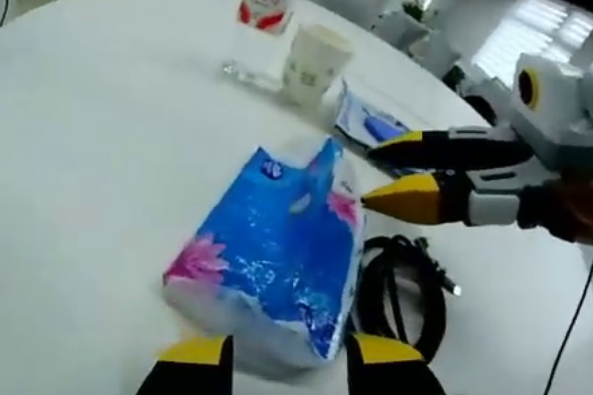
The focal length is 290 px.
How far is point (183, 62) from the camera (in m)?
0.274
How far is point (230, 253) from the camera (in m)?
0.149
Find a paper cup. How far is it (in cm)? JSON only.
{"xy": [322, 53], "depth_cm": 27.4}
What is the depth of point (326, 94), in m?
0.342
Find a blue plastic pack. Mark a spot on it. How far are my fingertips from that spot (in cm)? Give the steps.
Where the fingertips would meet: at (299, 310), depth: about 12.4 cm
Blue plastic pack: at (265, 274), depth: about 14.6 cm
Forward = object depth - fingertip depth = 14.6 - 12.4 = 2.2 cm
Right of the fingertips: about -1.8 cm
Down from the fingertips: about -1.2 cm
Straight-line distance = sqrt(forward^2 + right^2 + down^2) = sqrt(2.2^2 + (-1.8)^2 + (-1.2)^2) = 3.1 cm
